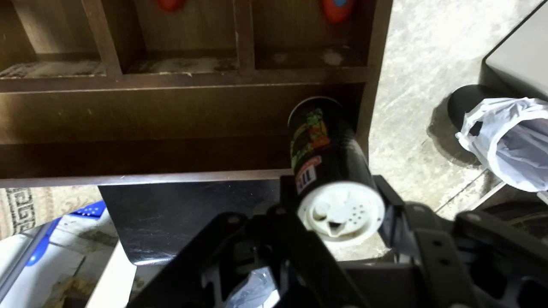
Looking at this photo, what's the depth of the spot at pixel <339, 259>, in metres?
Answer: around 1.344 metres
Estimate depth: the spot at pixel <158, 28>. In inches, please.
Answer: around 7.6 inches
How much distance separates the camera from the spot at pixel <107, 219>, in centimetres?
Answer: around 113.8 centimetres
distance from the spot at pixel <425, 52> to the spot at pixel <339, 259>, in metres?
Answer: around 0.881 metres
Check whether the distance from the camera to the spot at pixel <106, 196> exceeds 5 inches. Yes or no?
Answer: yes
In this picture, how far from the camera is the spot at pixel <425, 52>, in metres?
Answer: around 0.871 metres
